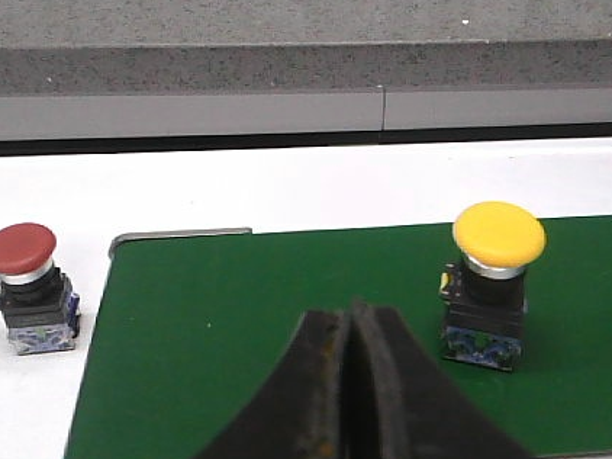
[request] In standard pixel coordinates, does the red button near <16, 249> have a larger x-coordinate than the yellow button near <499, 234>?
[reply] No
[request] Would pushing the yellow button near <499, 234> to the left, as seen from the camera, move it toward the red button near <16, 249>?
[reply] Yes
